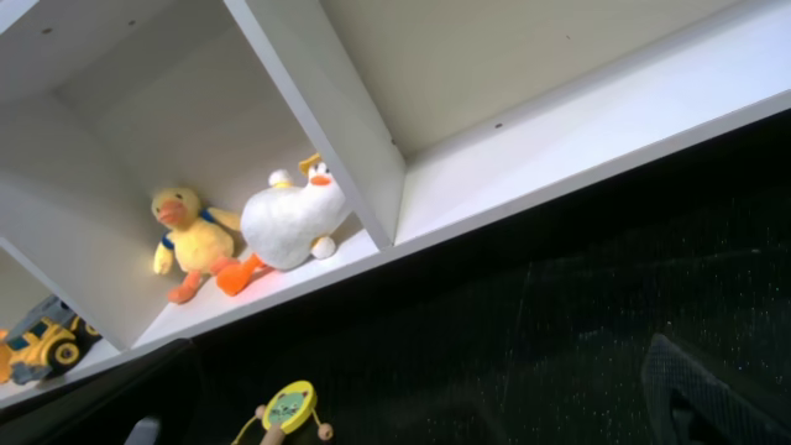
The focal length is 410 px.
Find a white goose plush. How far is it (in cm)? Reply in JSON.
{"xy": [292, 215], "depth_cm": 35.2}
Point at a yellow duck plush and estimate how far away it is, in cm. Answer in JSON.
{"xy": [195, 240], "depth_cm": 47.3}
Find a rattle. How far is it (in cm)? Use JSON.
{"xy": [289, 408], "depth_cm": 35.2}
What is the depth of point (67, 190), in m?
0.425
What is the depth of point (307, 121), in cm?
28.2
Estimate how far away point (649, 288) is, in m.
0.283
